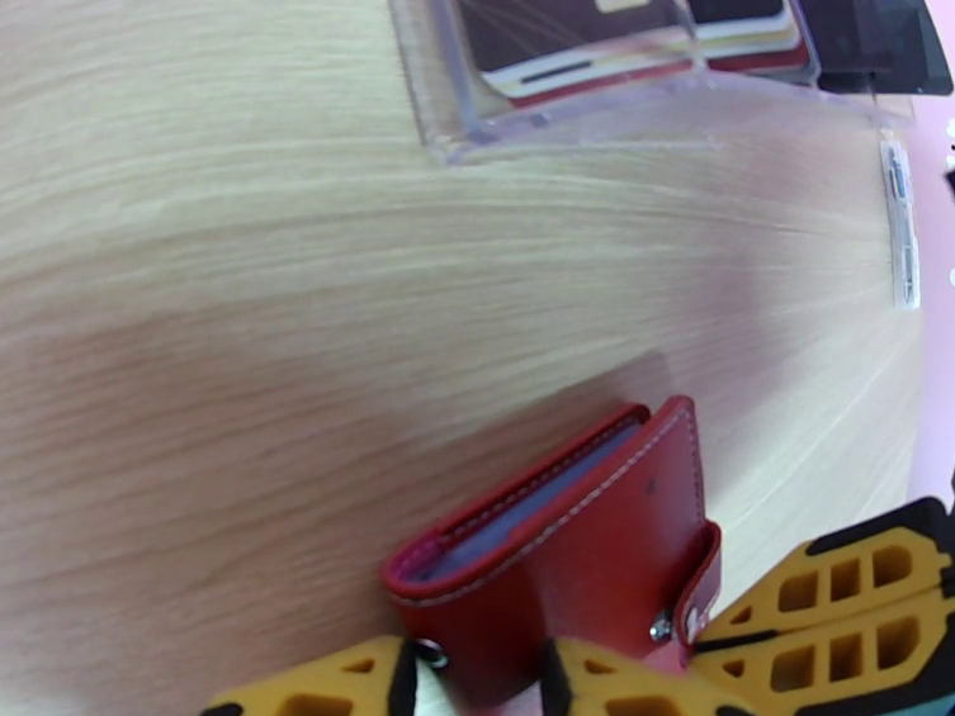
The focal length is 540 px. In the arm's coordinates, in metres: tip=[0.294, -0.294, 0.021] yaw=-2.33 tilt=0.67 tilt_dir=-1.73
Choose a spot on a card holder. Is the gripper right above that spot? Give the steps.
Card holder: at (580, 558)
Spot straight below the gripper: (483, 655)
Error right in the picture ≈ 0.019 m
Error up in the picture ≈ 0.018 m
Picture right, in the arm's axes = (cos(yaw), sin(yaw)) = (cos(-2.33), sin(-2.33)) = (-0.688, -0.725)
Picture up, in the arm's axes = (-sin(yaw), cos(yaw)) = (0.725, -0.688)
Move = error right · picture right + error up · picture up = 0.019 · (-0.688, -0.725) + 0.018 · (0.725, -0.688) = (0.000, -0.026) m
New position = tip + move = (0.294, -0.294) + (0.000, -0.026) = (0.294, -0.320) m
Length of the move = √(0.000² + (-0.026)²) = 0.026 m
Lined up (within 0.02 m)? 0.026 ≥ 0.02, so no
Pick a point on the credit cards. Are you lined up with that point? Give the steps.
Credit cards: at (618, 58)
Spot straight below the gripper: (483, 655)
Error right in the picture ≈ 0.012 m
Error up in the picture ≈ 0.104 m
Picture right, in the arm's axes = (cos(yaw), sin(yaw)) = (cos(-2.33), sin(-2.33)) = (-0.688, -0.725)
Picture up, in the arm's axes = (-sin(yaw), cos(yaw)) = (0.725, -0.688)
Move = error right · picture right + error up · picture up = 0.012 · (-0.688, -0.725) + 0.104 · (0.725, -0.688) = (0.067, -0.080) m
New position = tip + move = (0.294, -0.294) + (0.067, -0.080) = (0.361, -0.374) m
Length of the move = √(0.067² + (-0.080)²) = 0.104 m
Lined up (within 0.02 m)? 0.104 ≥ 0.02, so no
